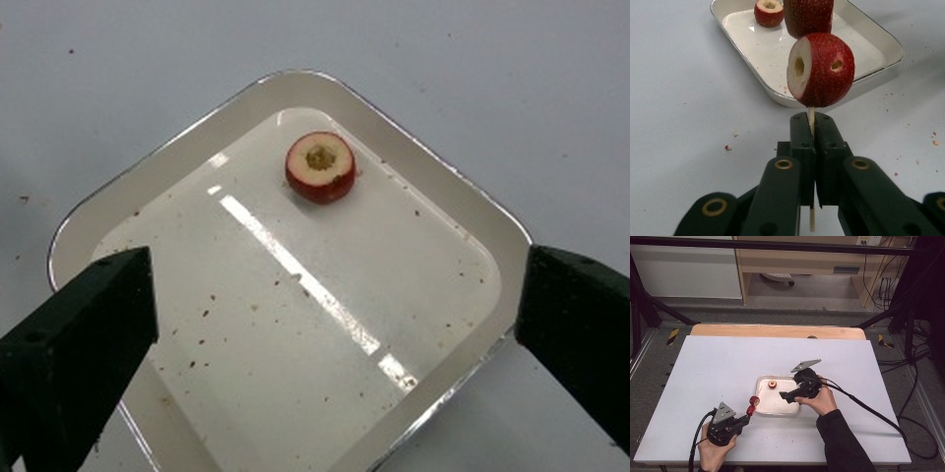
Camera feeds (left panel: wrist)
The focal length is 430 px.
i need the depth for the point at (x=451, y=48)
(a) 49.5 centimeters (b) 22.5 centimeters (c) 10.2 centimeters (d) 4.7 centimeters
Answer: b
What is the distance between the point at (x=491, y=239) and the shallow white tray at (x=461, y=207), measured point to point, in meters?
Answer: 0.017 meters
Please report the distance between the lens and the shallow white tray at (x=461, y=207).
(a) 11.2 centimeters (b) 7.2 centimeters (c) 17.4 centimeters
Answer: c
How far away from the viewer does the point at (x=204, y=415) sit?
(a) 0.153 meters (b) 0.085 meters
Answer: a
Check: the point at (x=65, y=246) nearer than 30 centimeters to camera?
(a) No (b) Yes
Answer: b
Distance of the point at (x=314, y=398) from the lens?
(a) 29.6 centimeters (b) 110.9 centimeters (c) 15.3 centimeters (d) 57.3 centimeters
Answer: c
